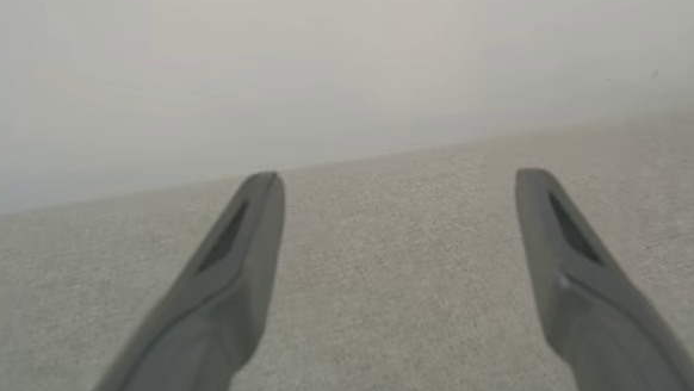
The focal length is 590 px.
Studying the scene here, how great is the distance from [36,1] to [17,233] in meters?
0.178

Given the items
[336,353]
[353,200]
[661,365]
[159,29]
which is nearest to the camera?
[661,365]

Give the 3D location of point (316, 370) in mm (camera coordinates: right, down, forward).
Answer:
(-11, 63, 233)

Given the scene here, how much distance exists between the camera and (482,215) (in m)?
0.304

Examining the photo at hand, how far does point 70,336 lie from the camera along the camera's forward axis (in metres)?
0.258

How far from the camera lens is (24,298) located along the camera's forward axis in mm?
281

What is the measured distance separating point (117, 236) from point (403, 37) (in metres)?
0.292

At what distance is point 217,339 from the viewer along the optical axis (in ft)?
0.266

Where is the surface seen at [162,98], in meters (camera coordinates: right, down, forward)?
(-0.145, -0.079, 0.470)

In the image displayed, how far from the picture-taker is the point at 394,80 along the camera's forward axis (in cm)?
51.8

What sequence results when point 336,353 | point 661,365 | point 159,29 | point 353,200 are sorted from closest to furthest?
1. point 661,365
2. point 336,353
3. point 353,200
4. point 159,29

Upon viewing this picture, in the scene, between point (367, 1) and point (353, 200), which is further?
point (367, 1)

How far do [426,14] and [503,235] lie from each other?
0.270 metres

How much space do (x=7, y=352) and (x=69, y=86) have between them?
9.85 inches

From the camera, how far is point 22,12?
0.409 metres

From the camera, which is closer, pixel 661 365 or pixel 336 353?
pixel 661 365

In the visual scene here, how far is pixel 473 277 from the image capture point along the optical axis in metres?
0.266

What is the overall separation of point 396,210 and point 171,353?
0.243 m

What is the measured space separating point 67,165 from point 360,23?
0.849 ft

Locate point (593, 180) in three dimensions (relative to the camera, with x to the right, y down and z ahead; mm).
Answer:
(141, -8, 325)

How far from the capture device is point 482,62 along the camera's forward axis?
0.535m

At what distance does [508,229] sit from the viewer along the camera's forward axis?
0.964ft
